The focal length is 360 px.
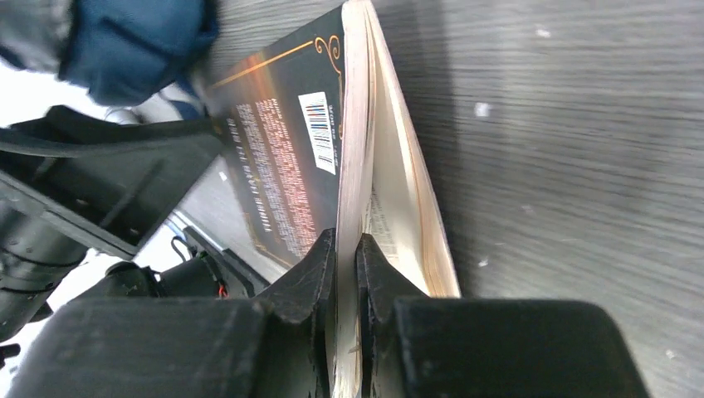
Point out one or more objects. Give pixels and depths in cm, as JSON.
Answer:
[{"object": "book", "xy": [282, 149], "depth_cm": 21.4}, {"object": "bag", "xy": [133, 37], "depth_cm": 21.8}]

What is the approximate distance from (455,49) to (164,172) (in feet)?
0.573

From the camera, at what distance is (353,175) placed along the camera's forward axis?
0.128 metres

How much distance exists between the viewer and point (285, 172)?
0.223m

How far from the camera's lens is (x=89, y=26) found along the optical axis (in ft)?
0.704

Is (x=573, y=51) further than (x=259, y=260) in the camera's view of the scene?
No

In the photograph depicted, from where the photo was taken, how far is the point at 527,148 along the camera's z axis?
0.378 ft

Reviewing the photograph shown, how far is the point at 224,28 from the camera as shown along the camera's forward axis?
236 millimetres

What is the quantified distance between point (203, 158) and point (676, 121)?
214 mm

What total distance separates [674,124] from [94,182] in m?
0.250

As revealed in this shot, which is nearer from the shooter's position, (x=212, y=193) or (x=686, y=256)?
(x=686, y=256)

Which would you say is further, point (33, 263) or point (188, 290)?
point (188, 290)

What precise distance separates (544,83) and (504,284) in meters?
0.078

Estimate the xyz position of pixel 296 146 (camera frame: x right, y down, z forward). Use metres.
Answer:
(-0.032, -0.030, 0.200)

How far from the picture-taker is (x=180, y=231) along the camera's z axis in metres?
0.536

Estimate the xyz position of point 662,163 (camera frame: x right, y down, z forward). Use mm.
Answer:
(79, -9, 91)

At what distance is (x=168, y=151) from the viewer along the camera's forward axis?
20.8 centimetres

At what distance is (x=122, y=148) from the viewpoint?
19.8 cm
